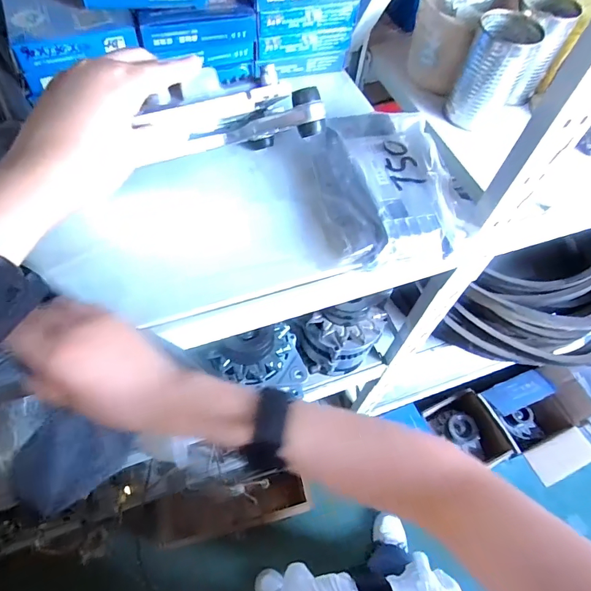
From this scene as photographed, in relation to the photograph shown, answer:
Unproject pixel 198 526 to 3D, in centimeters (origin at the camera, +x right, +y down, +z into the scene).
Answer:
(-26.2, 62.1, 109.8)

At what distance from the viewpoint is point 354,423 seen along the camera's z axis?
0.300 meters

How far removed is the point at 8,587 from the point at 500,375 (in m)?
1.397

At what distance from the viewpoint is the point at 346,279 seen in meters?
0.413

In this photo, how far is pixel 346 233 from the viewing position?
42.2cm

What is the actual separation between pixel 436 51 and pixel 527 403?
45.12 inches

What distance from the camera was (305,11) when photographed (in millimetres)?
511

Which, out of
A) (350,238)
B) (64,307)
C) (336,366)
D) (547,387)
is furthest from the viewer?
(547,387)

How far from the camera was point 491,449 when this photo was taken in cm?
125.2

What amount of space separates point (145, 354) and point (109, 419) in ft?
0.166

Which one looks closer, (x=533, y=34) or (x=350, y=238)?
(x=350, y=238)

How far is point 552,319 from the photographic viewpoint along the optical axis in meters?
0.658

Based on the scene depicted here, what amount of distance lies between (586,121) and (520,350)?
14.14 inches

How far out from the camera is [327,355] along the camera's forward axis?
2.229 feet

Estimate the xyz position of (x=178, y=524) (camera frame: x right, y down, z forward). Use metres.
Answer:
(-0.311, 0.606, 1.079)

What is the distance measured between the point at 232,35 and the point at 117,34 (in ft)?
0.422

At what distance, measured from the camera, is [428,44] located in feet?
1.788

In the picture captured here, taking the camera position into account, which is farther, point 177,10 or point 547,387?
point 547,387

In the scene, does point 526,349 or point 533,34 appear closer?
point 533,34

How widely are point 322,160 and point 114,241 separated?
0.790 ft

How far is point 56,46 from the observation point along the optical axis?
449 millimetres

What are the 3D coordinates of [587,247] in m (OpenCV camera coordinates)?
(0.565, -0.093, 0.809)

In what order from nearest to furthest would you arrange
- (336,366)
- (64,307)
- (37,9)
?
(64,307)
(37,9)
(336,366)
